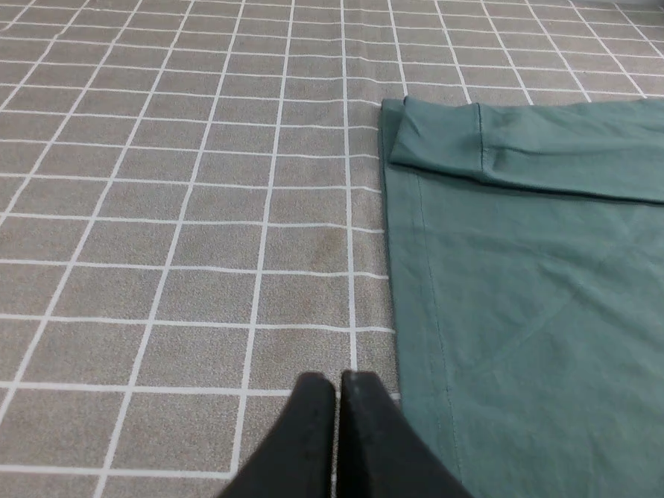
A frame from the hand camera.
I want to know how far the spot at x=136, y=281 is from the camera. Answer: approx. 33.6 cm
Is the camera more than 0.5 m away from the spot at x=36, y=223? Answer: nope
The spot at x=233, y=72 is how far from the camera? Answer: approx. 53.2 cm
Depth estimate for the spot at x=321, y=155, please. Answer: approx. 44.1 cm
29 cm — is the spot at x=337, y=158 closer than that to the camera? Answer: nope
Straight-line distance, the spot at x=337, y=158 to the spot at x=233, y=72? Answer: approx. 14.6 cm
